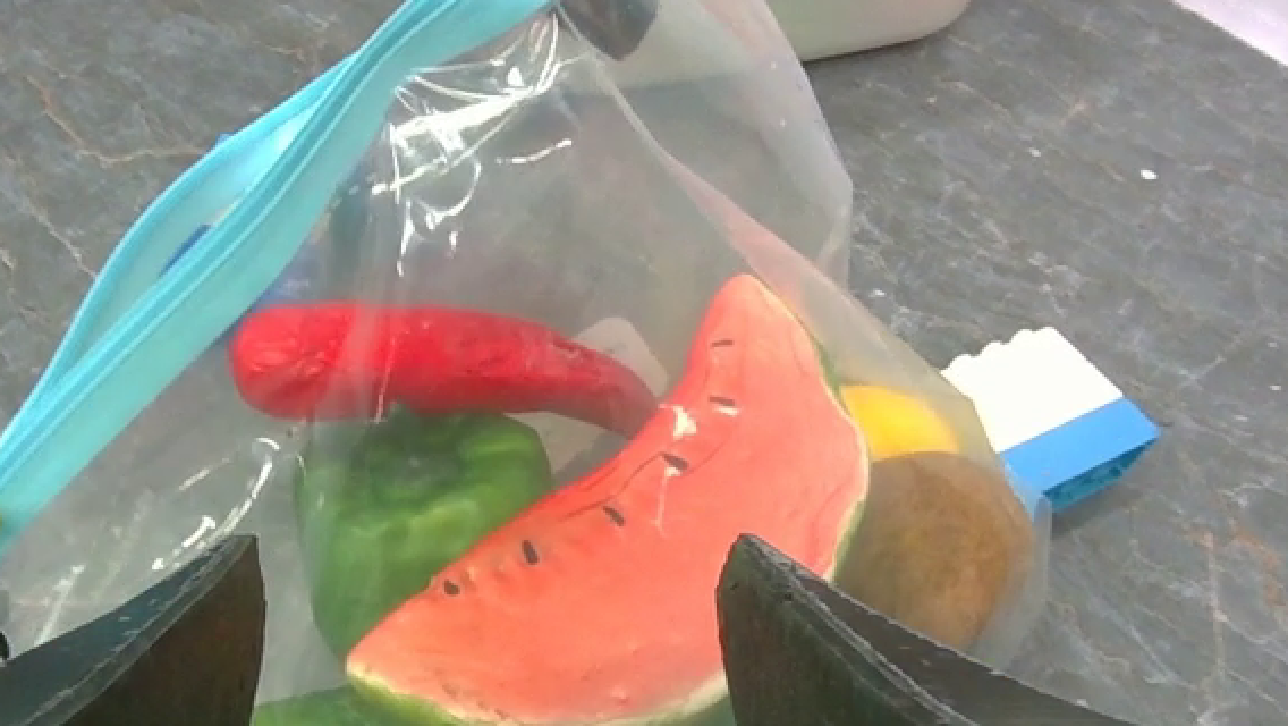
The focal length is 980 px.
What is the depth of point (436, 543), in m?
0.223
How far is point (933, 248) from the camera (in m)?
0.452
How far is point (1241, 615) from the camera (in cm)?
34.6
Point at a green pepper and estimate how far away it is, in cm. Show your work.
Pixel: (429, 479)
Edges: (307, 571), (502, 415)
Size in pixels = √((502 - 307)² + (571 - 415)²) = 250 px
Real size ≈ 6.1 cm
Depth = focal length × real size / size in pixels = 980 × 6.1 / 250 = 23.9 cm
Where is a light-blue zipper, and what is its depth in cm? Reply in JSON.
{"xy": [162, 305], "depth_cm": 16.8}
